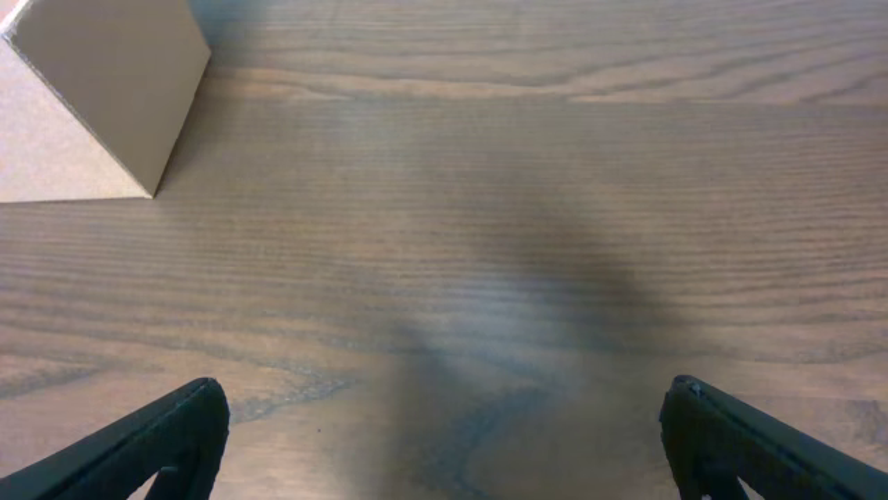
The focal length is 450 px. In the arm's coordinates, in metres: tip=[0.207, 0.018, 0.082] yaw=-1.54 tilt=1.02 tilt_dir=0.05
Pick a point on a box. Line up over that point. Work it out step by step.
Box: at (103, 57)
Spot straight below the gripper: (449, 474)
Offset right in the image ~ -0.163 m
Offset up in the image ~ 0.170 m
Image right, in the arm's axes = (cos(yaw), sin(yaw)) = (cos(-1.54), sin(-1.54)) = (0.031, -1.000)
Image up, in the arm's axes = (-sin(yaw), cos(yaw)) = (1.000, 0.031)
Move = offset right * image right + offset up * image up = -0.163 * (0.031, -1.000) + 0.170 * (1.000, 0.031) = (0.165, 0.168) m
Target = tip + move = (0.207, 0.018) + (0.165, 0.168) = (0.372, 0.186) m
Distance to move = sqrt(0.165**2 + 0.168**2) = 0.235 m
Lined up before moving (within 0.02 m)? 0.235 >= 0.02, so no
